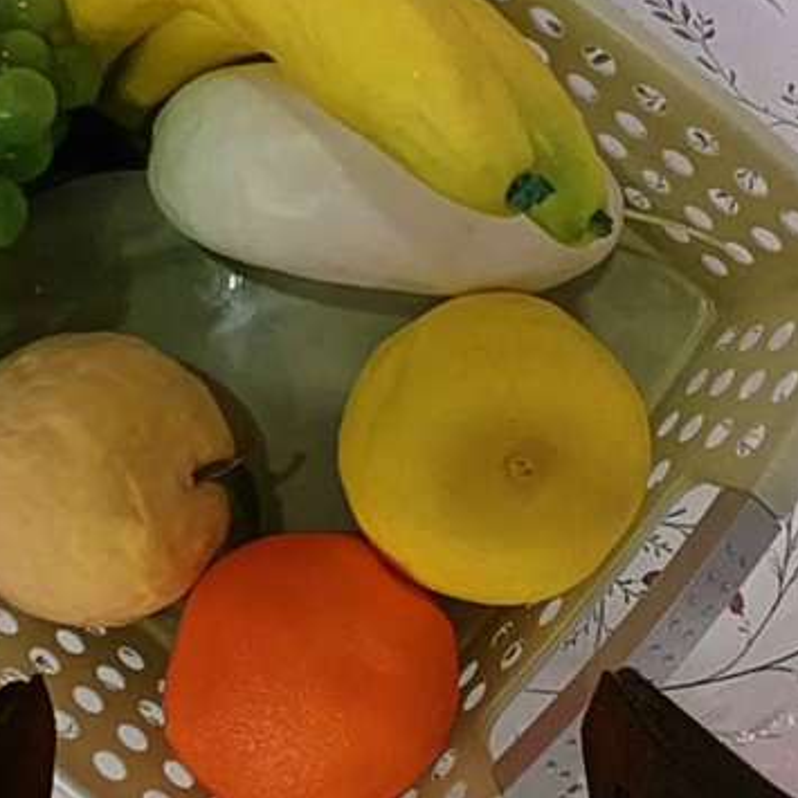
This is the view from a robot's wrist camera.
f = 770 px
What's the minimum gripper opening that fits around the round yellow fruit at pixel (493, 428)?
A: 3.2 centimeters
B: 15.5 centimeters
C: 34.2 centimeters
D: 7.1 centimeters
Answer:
D
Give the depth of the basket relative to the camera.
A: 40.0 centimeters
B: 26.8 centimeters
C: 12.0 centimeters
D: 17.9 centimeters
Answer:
D
